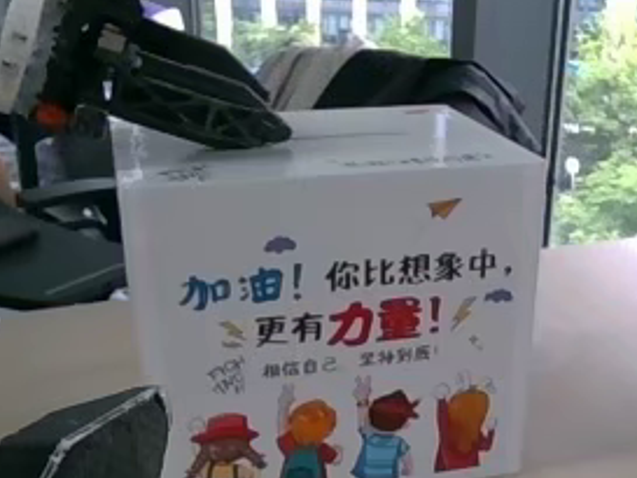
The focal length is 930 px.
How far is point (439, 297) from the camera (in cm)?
35.9
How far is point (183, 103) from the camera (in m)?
0.36
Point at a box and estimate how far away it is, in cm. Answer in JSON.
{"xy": [332, 280], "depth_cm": 34.8}
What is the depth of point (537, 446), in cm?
43.4
